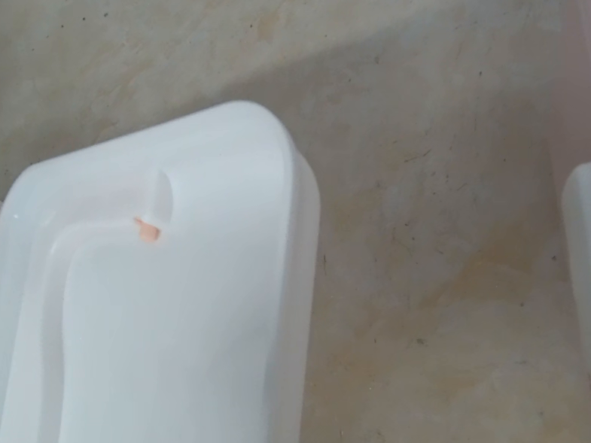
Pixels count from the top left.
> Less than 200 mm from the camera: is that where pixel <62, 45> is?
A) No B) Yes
A
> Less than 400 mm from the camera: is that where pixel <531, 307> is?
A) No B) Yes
B
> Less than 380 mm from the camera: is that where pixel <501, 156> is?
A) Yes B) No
A
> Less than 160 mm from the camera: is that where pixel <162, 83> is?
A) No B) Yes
A
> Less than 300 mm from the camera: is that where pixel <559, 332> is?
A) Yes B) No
A
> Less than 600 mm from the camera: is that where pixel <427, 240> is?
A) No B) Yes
B
